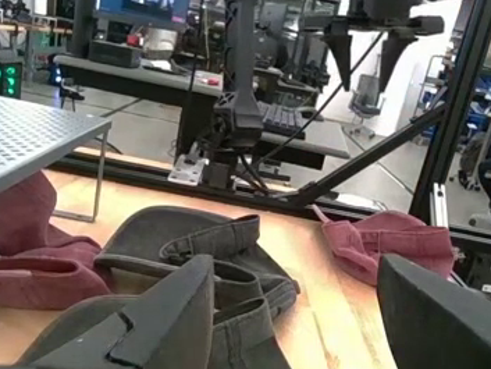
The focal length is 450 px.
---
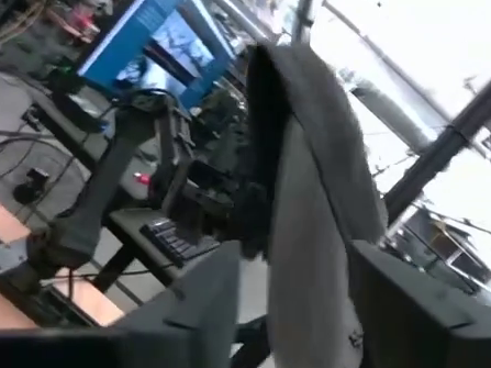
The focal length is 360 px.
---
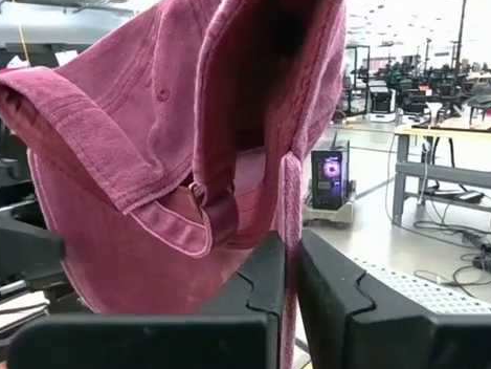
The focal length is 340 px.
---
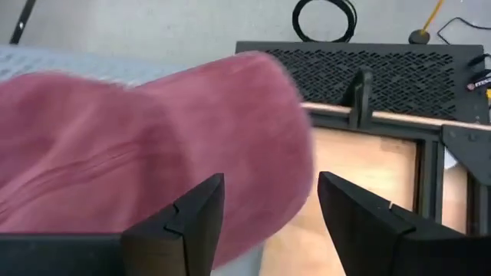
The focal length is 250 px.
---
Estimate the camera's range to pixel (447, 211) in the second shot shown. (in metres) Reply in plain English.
Pixel (447, 211) in the second shot shown appears at a camera distance of 3.83 m.
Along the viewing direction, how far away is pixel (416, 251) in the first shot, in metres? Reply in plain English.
Pixel (416, 251) in the first shot lies at roughly 0.62 m from the camera.
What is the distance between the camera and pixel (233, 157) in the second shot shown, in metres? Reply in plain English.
The distance from the camera to pixel (233, 157) in the second shot shown comes out to 0.41 m.
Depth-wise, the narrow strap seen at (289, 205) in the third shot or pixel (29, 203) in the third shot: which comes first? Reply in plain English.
Out of the narrow strap seen at (289, 205) in the third shot and pixel (29, 203) in the third shot, closest to the camera is the narrow strap seen at (289, 205) in the third shot.
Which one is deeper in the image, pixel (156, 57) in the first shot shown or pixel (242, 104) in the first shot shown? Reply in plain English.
Comparing pixel (156, 57) in the first shot shown and pixel (242, 104) in the first shot shown, the more distant object is pixel (156, 57) in the first shot shown.
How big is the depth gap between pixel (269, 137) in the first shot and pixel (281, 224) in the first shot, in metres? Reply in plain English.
The depth gap between pixel (281, 224) in the first shot and the farther pixel (269, 137) in the first shot is 0.42 m.
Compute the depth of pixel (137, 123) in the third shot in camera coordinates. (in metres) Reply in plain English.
Seen from the camera, pixel (137, 123) in the third shot lies at a depth of 0.17 m.
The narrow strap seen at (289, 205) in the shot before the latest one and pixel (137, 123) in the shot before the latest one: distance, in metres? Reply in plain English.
The distance from the narrow strap seen at (289, 205) in the shot before the latest one to pixel (137, 123) in the shot before the latest one is 0.11 m.
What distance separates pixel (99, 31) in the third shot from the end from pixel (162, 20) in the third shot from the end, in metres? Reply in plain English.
The real-world distance between pixel (99, 31) in the third shot from the end and pixel (162, 20) in the third shot from the end is approximately 0.19 m.
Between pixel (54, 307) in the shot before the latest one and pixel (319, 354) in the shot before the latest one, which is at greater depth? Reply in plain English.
For pixel (54, 307) in the shot before the latest one versus pixel (319, 354) in the shot before the latest one, the deeper object is pixel (54, 307) in the shot before the latest one.
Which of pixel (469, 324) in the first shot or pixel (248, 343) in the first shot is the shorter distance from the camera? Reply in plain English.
Between pixel (248, 343) in the first shot and pixel (469, 324) in the first shot, the nearer to the camera turns out to be pixel (469, 324) in the first shot.
